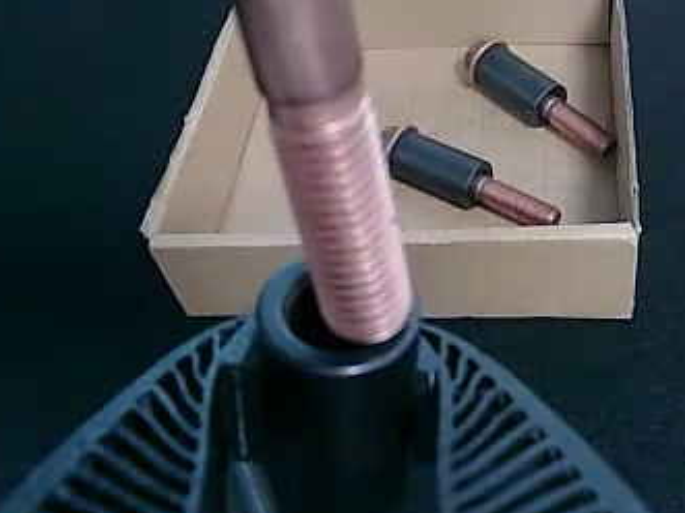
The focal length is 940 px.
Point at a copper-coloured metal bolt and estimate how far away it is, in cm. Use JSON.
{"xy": [425, 164], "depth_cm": 32.6}
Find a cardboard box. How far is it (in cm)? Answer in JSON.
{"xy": [228, 187], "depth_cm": 36.0}
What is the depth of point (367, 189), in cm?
9.9
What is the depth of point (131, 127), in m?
0.410
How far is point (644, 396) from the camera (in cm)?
28.1
